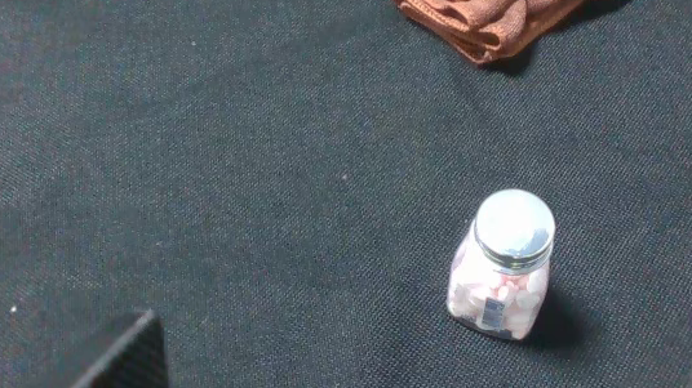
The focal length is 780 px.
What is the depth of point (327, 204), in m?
0.406
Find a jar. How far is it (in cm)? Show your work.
Position in the image: (500, 272)
Endpoints: (461, 244), (548, 279)
Size in pixels = √((548 - 461)² + (279 - 244)²) = 94 px
Physical size ≈ 3.8 cm
Distance from the camera = focal length × physical size / size in pixels = 780 × 3.8 / 94 = 31.5 cm
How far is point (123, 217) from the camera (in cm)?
40.1
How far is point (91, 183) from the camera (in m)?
0.410
